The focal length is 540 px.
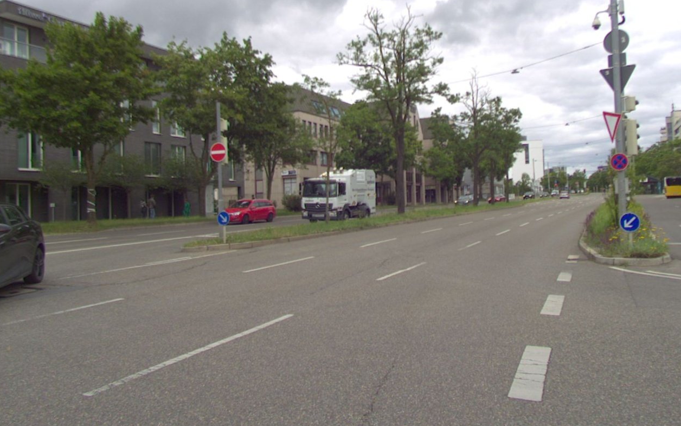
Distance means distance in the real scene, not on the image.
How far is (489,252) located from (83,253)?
11.4 m

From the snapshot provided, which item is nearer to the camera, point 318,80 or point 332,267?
point 332,267

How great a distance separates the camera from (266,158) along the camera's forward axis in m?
40.4

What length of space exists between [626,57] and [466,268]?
22.8 ft

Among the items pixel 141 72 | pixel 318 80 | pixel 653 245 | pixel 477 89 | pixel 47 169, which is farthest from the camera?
pixel 477 89

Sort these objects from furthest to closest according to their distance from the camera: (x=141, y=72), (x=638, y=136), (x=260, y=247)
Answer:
1. (x=141, y=72)
2. (x=260, y=247)
3. (x=638, y=136)

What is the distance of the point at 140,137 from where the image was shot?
142 feet

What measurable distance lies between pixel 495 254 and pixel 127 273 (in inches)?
351

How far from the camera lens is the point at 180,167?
4197 centimetres

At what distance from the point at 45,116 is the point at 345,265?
17.7 m

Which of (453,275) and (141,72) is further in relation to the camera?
(141,72)

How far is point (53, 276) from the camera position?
1064 centimetres

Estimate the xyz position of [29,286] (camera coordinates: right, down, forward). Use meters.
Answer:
(-5.21, 1.20, 9.35)

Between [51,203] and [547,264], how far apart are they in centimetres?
3148

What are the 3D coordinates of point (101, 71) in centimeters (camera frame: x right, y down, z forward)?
(-1041, -602, 2381)

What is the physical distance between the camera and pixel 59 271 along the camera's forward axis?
11323 mm

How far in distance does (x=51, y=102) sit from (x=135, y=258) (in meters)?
17.3

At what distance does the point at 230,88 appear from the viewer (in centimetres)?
3598

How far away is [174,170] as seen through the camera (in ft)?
142

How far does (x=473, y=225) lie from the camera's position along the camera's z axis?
94.9ft

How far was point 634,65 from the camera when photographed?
12873mm

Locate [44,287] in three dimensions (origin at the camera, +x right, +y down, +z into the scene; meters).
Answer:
(-4.94, 1.20, 9.30)

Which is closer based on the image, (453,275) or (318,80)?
(453,275)
